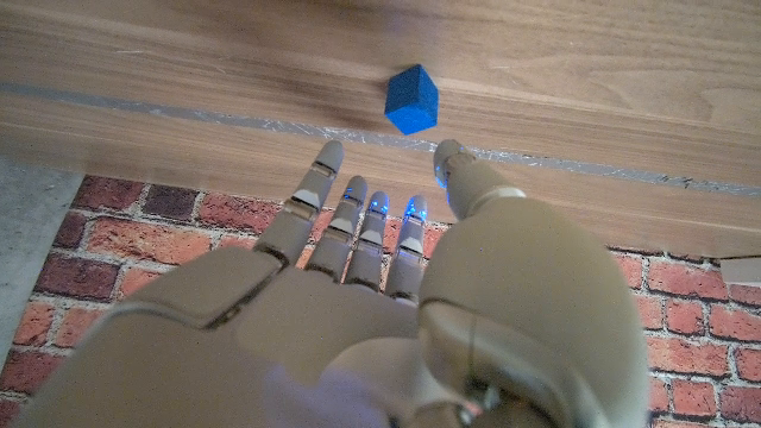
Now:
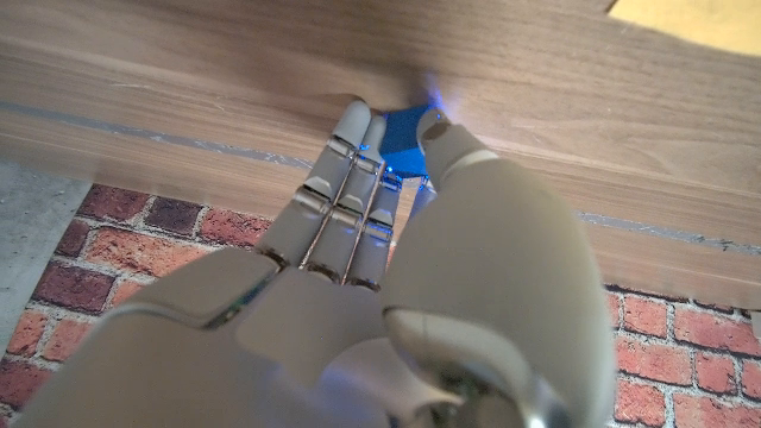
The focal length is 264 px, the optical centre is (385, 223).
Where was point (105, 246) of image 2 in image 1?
[105, 236]
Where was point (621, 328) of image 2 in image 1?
hidden
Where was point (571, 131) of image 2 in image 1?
[541, 69]
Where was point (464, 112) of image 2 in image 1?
[448, 56]
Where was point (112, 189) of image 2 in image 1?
[105, 179]
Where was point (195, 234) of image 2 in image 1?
[194, 220]
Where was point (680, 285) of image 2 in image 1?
[655, 237]
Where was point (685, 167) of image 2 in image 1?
[642, 99]
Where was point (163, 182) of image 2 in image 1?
[158, 166]
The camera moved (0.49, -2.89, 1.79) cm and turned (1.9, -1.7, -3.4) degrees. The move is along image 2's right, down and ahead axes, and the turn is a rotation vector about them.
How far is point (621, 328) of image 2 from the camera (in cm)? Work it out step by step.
Same point in image 1: hidden, so can't triangulate
Estimated depth ≈ 49.4 cm
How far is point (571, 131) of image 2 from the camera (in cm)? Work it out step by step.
Same point in image 1: (541, 69)
Lens distortion: small, but non-square pixels can throw off triangulation
Estimated depth ≈ 13.7 cm
